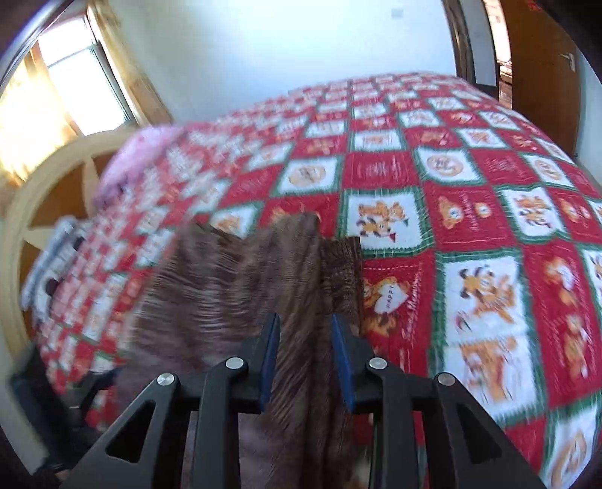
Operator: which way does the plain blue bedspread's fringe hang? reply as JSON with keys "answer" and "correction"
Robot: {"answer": null, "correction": "the bedspread isn't plain blue, it's mostly red with a patchwork of cartoon animal squares"}
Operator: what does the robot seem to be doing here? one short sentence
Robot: It looks like it's handling or about to grasp a brown cloth on a bed.
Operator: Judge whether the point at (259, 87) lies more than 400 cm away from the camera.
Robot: no
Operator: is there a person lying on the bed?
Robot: no, nobody in view
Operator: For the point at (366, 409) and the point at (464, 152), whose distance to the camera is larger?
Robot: point at (464, 152)
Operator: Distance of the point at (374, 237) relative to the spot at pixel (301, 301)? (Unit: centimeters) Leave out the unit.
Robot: 9.4
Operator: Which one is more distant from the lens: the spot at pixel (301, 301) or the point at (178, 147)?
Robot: point at (178, 147)
